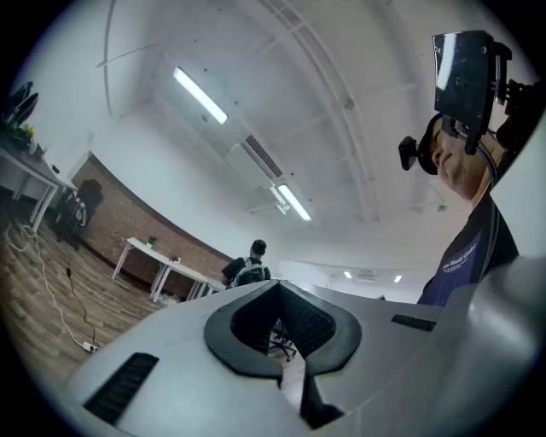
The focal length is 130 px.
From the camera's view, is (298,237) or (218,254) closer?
(218,254)

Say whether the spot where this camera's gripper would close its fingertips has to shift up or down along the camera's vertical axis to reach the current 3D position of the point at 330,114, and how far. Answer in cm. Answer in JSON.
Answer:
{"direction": "up", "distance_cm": 161.1}

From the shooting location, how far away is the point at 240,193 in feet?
11.821

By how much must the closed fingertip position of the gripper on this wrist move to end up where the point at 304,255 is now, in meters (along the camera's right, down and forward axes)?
(0.897, 1.130, 3.870)

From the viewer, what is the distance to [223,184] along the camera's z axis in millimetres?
3236

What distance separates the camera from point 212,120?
215.1 cm

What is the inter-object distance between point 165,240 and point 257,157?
2.548 m

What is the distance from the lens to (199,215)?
2.738 metres

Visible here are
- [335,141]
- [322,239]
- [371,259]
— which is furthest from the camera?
[322,239]

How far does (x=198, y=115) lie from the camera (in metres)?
1.968

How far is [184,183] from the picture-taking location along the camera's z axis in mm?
2500

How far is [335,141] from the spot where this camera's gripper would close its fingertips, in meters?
2.613

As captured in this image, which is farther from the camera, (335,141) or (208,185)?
(208,185)

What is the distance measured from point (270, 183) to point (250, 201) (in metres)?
1.551

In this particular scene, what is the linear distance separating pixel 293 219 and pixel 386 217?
271.2 centimetres

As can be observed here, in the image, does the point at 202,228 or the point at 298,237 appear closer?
the point at 202,228

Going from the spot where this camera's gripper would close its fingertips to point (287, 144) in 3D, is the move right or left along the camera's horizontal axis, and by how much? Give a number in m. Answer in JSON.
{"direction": "right", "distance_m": 0.202}

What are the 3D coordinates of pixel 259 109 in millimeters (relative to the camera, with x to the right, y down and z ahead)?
(-298, -1941, 1896)

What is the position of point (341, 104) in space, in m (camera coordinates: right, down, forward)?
(0.952, -1.670, 1.407)

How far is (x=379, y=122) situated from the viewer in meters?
1.410

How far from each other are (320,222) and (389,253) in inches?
84.70

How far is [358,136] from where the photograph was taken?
67.44 inches

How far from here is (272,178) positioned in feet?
7.978

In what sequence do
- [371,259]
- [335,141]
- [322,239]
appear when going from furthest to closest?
[322,239] → [371,259] → [335,141]

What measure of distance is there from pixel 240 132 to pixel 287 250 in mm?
3794

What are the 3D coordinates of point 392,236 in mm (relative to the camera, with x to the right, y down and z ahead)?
(2916, 461, 2589)

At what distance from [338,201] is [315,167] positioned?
114.4 centimetres
